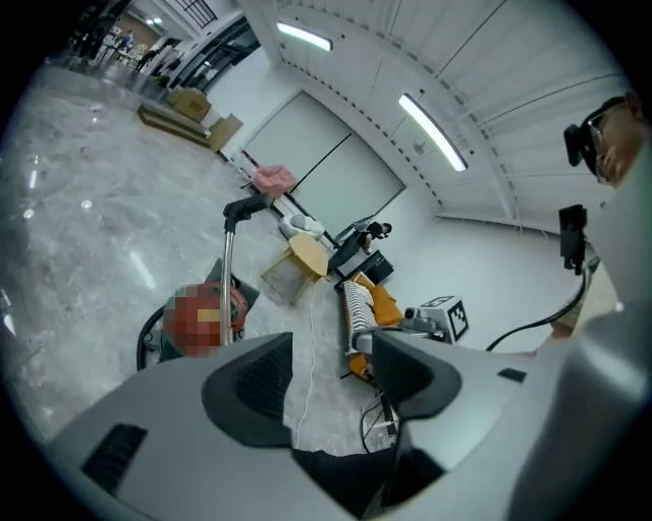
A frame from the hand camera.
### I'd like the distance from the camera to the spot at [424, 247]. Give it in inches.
112.0 in

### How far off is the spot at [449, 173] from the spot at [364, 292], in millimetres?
2567 mm

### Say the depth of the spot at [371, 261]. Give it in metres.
2.631 m

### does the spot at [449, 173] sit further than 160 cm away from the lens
yes

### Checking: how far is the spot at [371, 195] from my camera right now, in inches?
129.6 in

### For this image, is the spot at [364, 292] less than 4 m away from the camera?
yes

